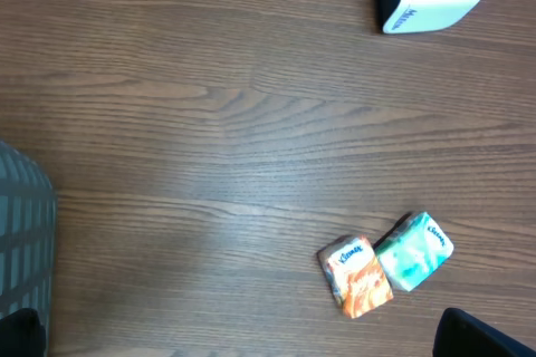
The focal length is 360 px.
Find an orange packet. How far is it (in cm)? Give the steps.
Pixel: (348, 260)
Edges: (338, 240), (371, 309)
Span in pixels = √((371 - 338)² + (309 - 240)²) = 76 px
Real span ≈ 7.8 cm
Depth = focal length × real span / span in pixels = 360 × 7.8 / 76 = 36.9 cm
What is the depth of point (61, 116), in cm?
38.1
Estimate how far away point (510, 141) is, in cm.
42.6
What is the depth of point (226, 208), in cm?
39.5
